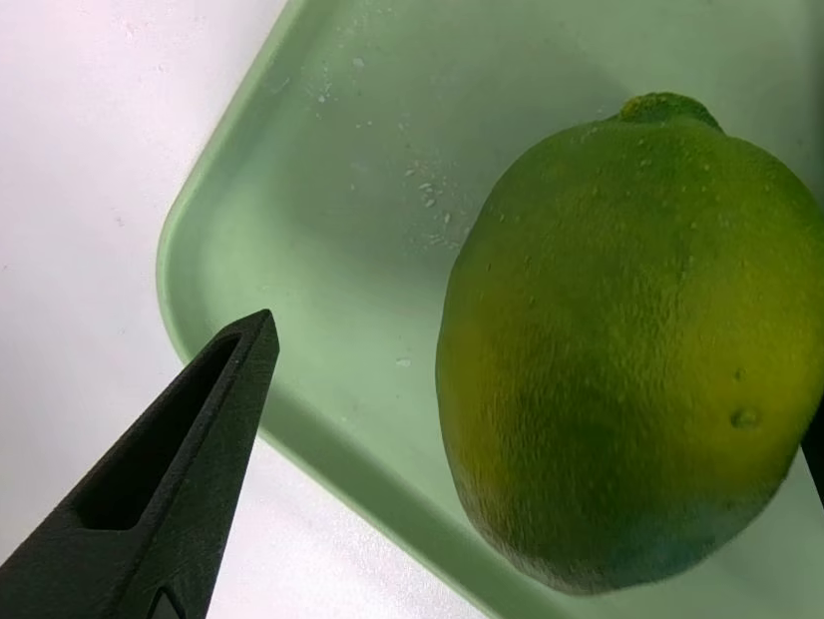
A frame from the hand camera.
Please work out how wide the green fruit near [643, 306] is. (in cm)

4.8 centimetres.

the depth at the green fruit near [643, 306]? (in cm)

7.1 centimetres.

